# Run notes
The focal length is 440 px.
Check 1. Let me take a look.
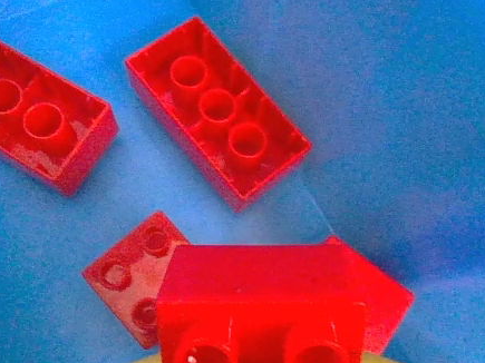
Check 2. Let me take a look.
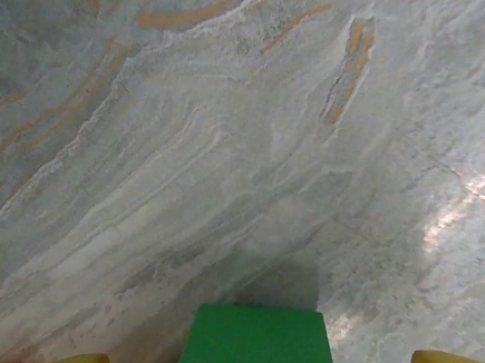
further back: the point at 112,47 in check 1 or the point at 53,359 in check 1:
The point at 112,47 in check 1
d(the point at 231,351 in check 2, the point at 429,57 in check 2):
0.079 m
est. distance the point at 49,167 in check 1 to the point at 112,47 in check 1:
0.057 m
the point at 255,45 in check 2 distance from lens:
0.102 m
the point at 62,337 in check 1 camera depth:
0.141 m
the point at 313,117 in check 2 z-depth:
0.105 m
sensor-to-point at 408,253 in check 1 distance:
0.121 m
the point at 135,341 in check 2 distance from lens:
0.119 m
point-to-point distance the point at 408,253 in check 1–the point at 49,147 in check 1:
0.115 m
